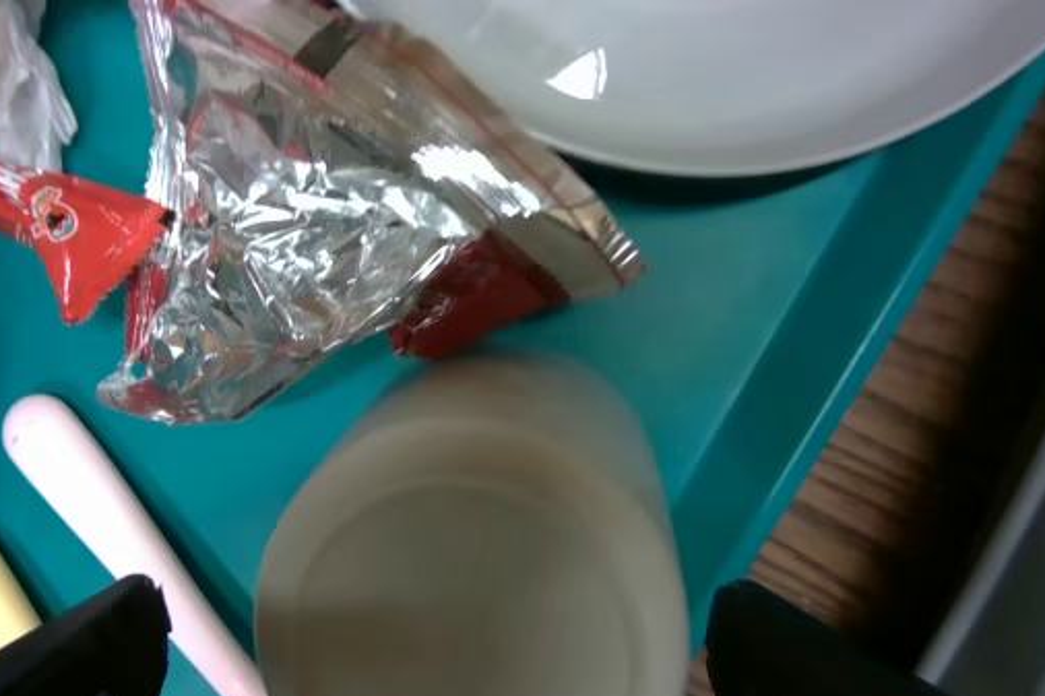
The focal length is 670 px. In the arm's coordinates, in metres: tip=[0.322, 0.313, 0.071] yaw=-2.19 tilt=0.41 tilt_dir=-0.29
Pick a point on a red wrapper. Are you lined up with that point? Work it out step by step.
Red wrapper: pixel (91, 226)
Going straight down, the gripper lands at: (434, 614)
Error right in the image: about -0.093 m
Error up in the image: about 0.066 m
Image right, in the arm's axes = (cos(yaw), sin(yaw)) = (cos(-2.19), sin(-2.19)) = (-0.580, -0.814)
Image up, in the arm's axes = (-sin(yaw), cos(yaw)) = (0.814, -0.580)
Move = error right * image right + error up * image up = -0.093 * (-0.580, -0.814) + 0.066 * (0.814, -0.580) = (0.108, 0.037) m
Goal = tip + move = (0.322, 0.313) + (0.108, 0.037) = (0.430, 0.350) m
Distance to move = sqrt(0.108^2 + 0.037^2) = 0.114 m
Lined up (within 0.02 m)? 0.114 >= 0.02, so no
